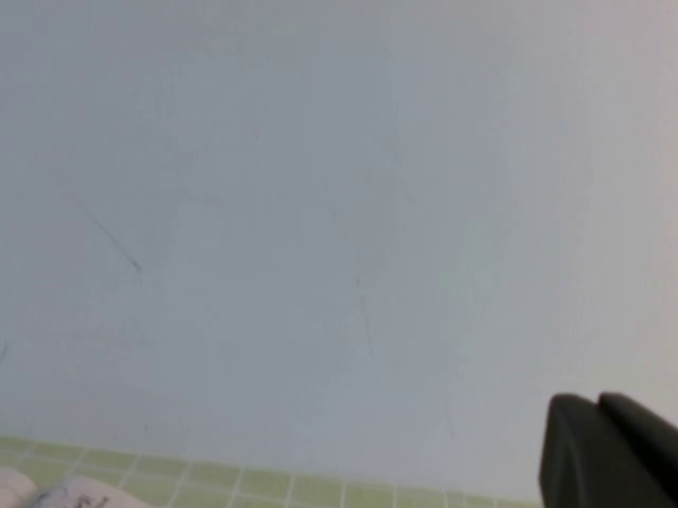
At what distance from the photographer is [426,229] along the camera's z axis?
1.736 ft

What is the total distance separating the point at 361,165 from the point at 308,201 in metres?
0.053

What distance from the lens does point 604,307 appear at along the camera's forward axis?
541 millimetres

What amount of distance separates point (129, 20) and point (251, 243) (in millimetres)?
196

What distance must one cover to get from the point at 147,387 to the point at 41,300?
12.1 centimetres

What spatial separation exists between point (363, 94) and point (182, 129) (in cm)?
14.7

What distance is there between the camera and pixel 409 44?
487 mm

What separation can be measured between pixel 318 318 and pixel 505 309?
0.161 metres

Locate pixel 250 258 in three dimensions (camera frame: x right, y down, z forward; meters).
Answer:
(-0.074, -0.008, 0.550)

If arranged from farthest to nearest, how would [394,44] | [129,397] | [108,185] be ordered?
[129,397], [108,185], [394,44]

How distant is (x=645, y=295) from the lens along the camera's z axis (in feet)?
1.756

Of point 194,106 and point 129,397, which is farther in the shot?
point 129,397

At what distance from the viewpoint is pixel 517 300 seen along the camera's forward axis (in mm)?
543

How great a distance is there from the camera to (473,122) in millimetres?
500

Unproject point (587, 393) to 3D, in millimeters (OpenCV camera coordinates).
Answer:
(219, 110, 566)

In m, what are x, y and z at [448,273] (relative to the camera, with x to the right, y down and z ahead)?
(0.094, 0.005, 0.540)

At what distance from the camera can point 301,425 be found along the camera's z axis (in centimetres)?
59.5

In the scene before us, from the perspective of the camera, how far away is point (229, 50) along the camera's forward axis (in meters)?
0.498

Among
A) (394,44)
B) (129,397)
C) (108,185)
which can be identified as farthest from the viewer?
(129,397)

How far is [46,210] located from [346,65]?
281 millimetres

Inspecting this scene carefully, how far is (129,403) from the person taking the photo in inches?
23.44

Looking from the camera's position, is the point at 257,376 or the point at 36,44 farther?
the point at 257,376
